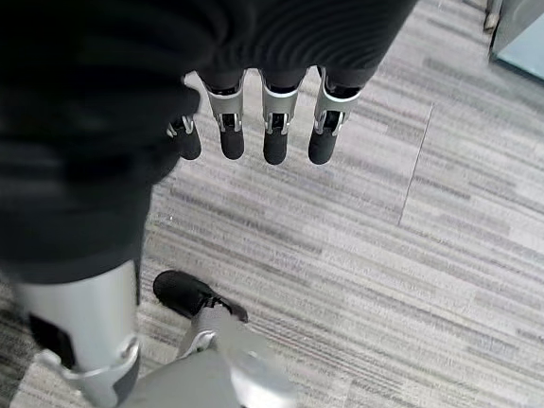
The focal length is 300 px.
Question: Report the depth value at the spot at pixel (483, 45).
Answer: 29.4 in

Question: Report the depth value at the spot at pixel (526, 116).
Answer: 27.9 in

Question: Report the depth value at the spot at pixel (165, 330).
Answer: 19.1 in

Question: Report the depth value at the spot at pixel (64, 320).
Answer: 2.6 in

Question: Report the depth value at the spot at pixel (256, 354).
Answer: 12.0 in

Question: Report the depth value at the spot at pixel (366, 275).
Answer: 22.2 in

